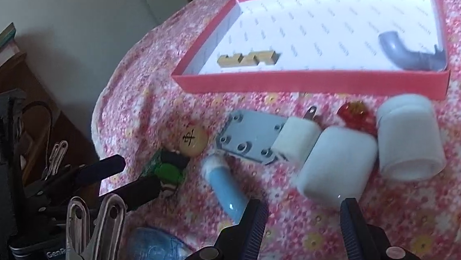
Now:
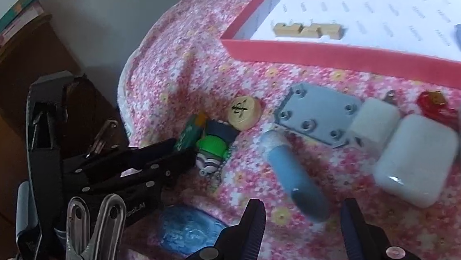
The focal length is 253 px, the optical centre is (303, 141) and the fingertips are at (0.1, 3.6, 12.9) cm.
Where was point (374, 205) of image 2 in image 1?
[302, 213]
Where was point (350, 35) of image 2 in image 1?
[283, 59]
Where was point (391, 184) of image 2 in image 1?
[313, 192]
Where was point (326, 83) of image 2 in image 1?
[260, 107]
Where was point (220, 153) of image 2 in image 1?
[175, 178]
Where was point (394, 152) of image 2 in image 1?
[314, 163]
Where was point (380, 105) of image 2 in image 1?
[299, 122]
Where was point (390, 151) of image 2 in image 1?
[310, 163]
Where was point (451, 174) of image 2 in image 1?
[373, 177]
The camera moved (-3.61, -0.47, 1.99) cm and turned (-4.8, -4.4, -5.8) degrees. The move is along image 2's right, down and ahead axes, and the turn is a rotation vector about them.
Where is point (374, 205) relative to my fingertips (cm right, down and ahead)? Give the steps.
Same point in image 1: (302, 213)
Lens distortion: small
With the camera's turn undone = (302, 213) rotated by (4.8, 4.4, 5.8) degrees = (315, 191)
Disparity in x = 315 − 374 = -59 px
Pixels from centre = 315 − 303 = 12 px
Depth = (focal length × move right − pixels from centre × move ahead) / disparity = (253 × (-3.61) − 12 × 1.99) / (-59) = (-913.33 − 23.88) / (-59) = -937.21 / (-59) = 15.9 cm
Right of the camera ≈ 4.6 cm
Down from the camera ≈ 4.3 cm
From the fingertips = (right, down, depth) − fingertips = (4.6, 4.3, 15.9) − (0.1, 3.6, 12.9) = (4.5, 0.7, 3.0) cm
If I closed now, would that point be between the fingertips? no
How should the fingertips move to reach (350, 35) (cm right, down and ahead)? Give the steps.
Same point in image 1: (283, 59)
Lens distortion: too large to triangulate
Depth by eye ≈ 22.4 cm
Right of the camera ≈ 4.4 cm
Down from the camera ≈ -10.0 cm
From the fingertips = (right, down, depth) − fingertips = (4.4, -10.0, 22.4) − (0.1, 3.6, 12.9) = (4.3, -13.6, 9.5) cm
If I closed now, would that point be between the fingertips? no
